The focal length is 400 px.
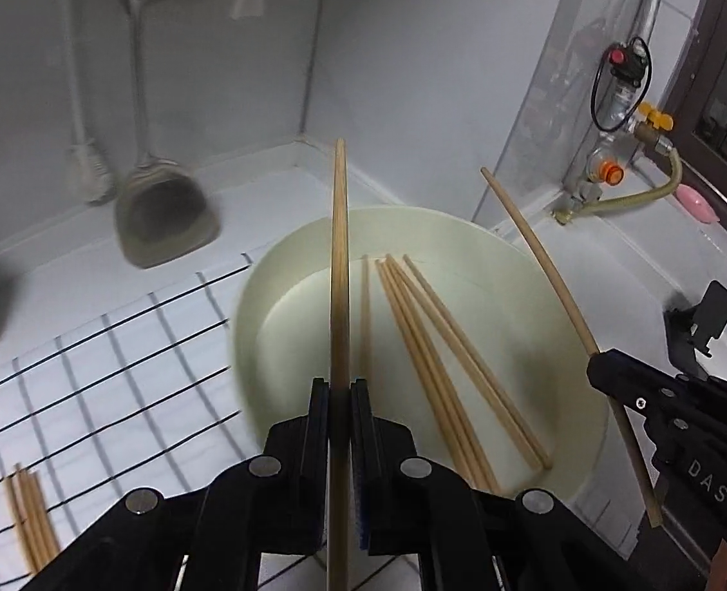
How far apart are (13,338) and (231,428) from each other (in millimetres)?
236

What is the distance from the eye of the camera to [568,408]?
0.976ft

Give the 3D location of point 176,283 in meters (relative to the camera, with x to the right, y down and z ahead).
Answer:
(-0.163, -0.010, 0.318)

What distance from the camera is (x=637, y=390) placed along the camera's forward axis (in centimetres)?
14.2

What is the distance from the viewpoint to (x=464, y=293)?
1.241 ft

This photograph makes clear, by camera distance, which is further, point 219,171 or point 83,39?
point 219,171

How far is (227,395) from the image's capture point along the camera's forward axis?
0.285 metres

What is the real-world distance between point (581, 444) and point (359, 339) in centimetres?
20.0

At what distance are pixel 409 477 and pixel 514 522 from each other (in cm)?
2.4

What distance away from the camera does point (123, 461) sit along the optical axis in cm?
22.9

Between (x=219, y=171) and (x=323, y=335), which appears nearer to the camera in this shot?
(x=323, y=335)

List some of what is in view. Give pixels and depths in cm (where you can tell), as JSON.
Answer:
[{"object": "wooden chopstick", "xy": [339, 260], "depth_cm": 15.4}, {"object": "cream basin", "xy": [268, 272], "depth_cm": 29.4}, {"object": "black phone stand", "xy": [702, 318]}, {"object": "metal spatula", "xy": [164, 220], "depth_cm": 32.3}, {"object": "checked cloth", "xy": [16, 408], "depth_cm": 21.5}]

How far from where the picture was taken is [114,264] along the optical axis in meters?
0.344

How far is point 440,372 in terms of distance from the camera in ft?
1.022

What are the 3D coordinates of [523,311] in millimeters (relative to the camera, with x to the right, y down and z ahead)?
(157, 16, 365)

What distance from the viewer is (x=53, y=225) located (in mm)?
308

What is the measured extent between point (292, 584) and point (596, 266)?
0.557 meters

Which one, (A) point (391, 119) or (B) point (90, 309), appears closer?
(B) point (90, 309)
